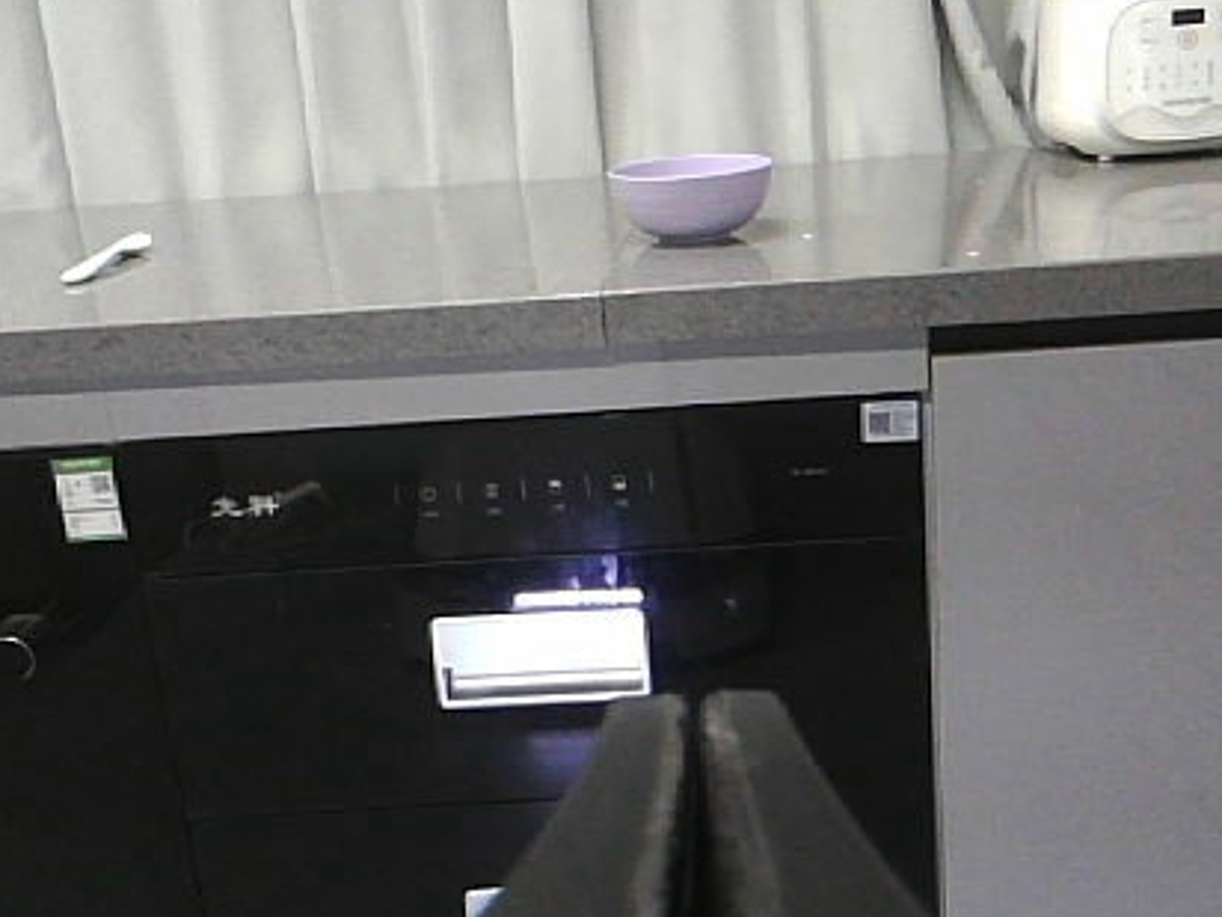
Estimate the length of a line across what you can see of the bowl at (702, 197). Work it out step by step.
Real span ~ 11.4 cm
Edges: (618, 197), (763, 197)
Apparent span = 763 - 618 = 145 px
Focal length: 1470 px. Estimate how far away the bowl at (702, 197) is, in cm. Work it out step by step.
Depth = focal length * real span / apparent span = 1470 * 11.4 / 145 = 115.6 cm
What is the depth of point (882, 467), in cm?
107.2
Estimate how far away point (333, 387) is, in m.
1.06
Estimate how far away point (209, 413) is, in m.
1.07
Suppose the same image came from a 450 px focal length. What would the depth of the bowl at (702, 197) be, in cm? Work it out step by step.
Depth = focal length * real span / apparent span = 450 * 11.4 / 145 = 35.4 cm
